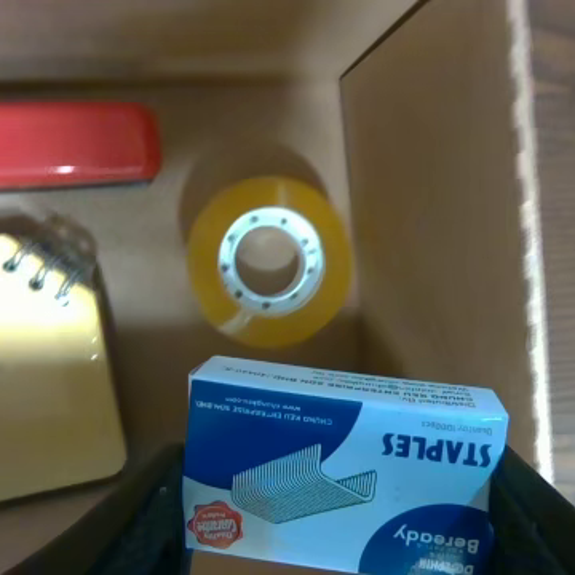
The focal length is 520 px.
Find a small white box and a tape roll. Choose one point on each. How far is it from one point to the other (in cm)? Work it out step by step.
Small white box: pixel (342, 460), depth ~ 8.3 cm
Tape roll: pixel (270, 320), depth ~ 17.4 cm
Offset across the image ~ 2.8 cm
Depth offset = 17.4 - 8.3 = 9.1 cm
Distance = sqrt(offset across the image**2 + depth offset**2) = sqrt(2.8**2 + 9.1**2) = 9.5 cm
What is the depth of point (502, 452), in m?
0.08
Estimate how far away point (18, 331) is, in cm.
15.4
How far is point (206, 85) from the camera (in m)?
0.18
